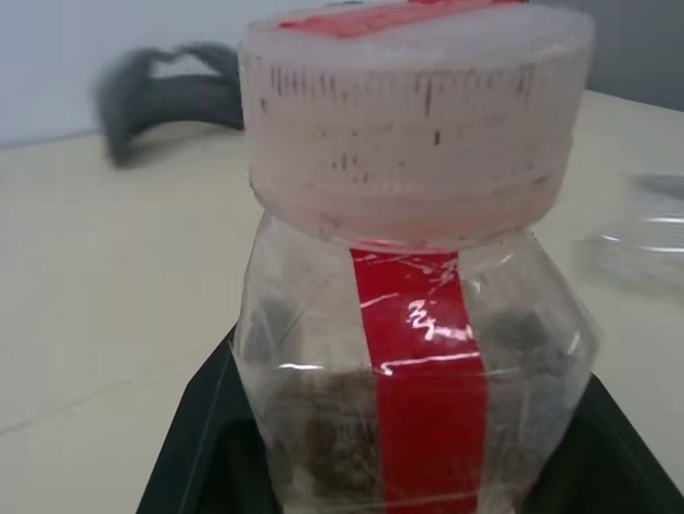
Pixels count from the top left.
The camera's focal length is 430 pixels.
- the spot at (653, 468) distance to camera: 2.4 inches
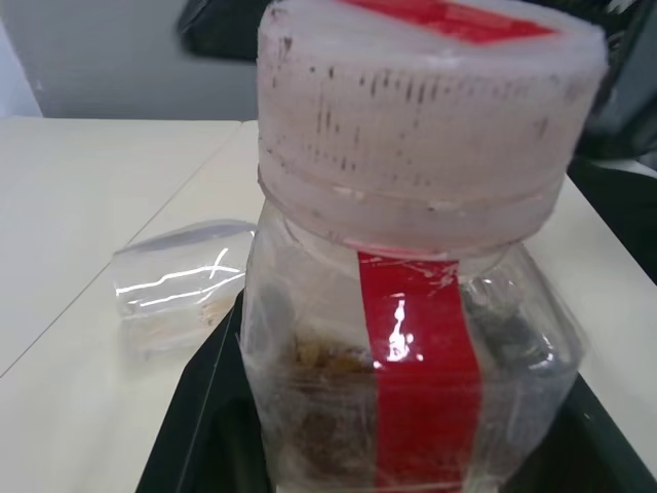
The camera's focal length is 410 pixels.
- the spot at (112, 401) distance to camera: 8.3 inches
